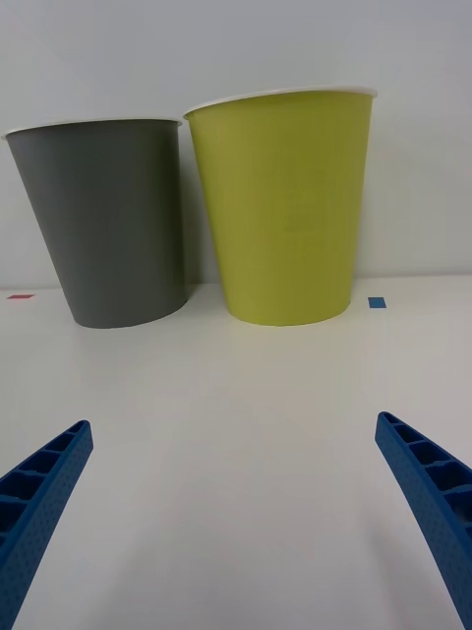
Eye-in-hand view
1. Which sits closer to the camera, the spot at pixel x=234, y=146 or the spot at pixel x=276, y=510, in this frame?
The spot at pixel x=276, y=510.
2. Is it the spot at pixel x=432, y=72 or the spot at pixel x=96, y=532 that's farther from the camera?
The spot at pixel x=432, y=72.
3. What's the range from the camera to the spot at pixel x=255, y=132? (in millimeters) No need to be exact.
Approx. 349 millimetres.
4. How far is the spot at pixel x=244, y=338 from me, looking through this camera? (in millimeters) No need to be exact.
Approx. 417 millimetres.
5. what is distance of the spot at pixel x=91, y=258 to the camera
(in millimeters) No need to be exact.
Approx. 439 millimetres.
